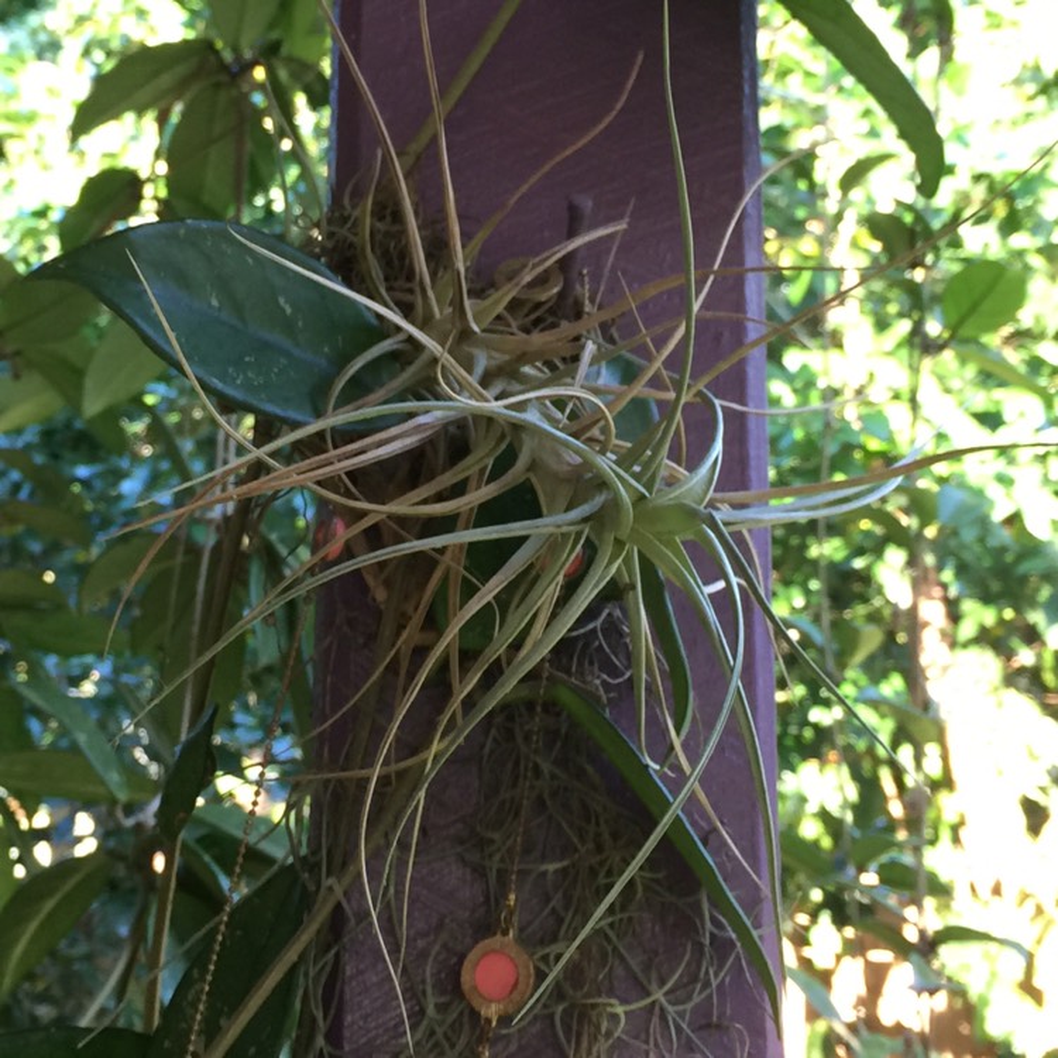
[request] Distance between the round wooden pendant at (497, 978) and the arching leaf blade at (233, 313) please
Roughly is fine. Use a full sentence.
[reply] As the crow flies, the round wooden pendant at (497, 978) to the arching leaf blade at (233, 313) is 17 centimetres.
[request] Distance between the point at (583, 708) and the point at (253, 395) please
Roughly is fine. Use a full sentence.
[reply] As the crow flies, the point at (583, 708) to the point at (253, 395) is 11 centimetres.
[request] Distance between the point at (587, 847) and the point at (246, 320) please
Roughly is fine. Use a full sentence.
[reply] As the crow flies, the point at (587, 847) to the point at (246, 320) is 15 centimetres.
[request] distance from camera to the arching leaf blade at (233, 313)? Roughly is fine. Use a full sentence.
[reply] From the lens, the arching leaf blade at (233, 313) is about 35 centimetres away.
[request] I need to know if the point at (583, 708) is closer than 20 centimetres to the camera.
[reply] no
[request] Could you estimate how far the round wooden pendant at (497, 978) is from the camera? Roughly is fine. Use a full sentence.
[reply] Along the camera's viewing axis, the round wooden pendant at (497, 978) is 39 centimetres out.
